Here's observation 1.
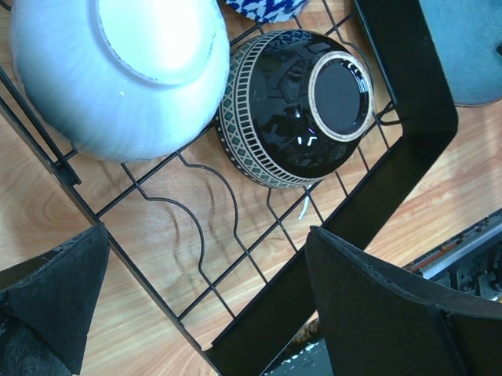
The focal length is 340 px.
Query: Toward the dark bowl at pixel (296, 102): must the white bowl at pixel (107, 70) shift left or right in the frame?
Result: right
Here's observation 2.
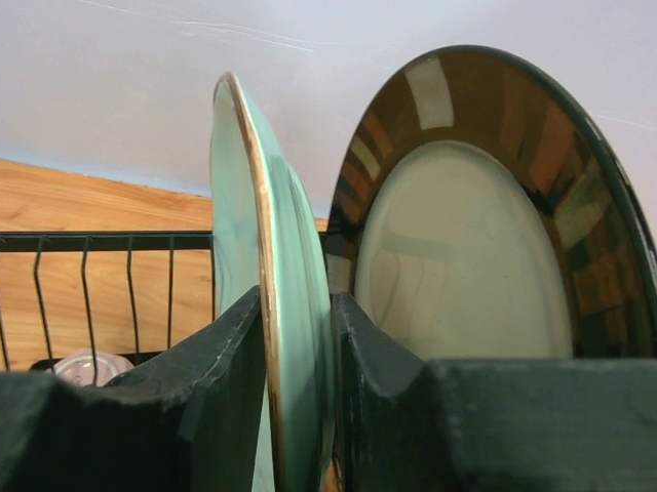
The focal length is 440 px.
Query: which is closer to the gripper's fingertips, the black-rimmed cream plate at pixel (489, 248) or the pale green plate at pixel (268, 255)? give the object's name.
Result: pale green plate
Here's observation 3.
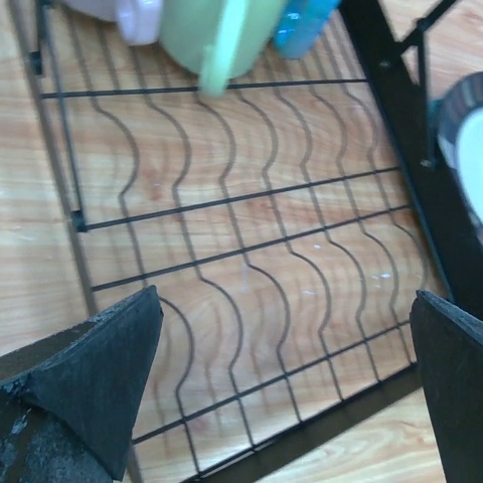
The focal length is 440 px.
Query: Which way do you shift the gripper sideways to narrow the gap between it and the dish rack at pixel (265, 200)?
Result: left
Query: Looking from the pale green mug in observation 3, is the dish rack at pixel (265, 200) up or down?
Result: down
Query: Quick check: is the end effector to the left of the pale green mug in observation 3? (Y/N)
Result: N.
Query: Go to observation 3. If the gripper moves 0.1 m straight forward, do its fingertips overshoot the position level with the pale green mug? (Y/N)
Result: N.
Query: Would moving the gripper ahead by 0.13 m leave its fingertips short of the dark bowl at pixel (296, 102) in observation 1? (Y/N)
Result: N.
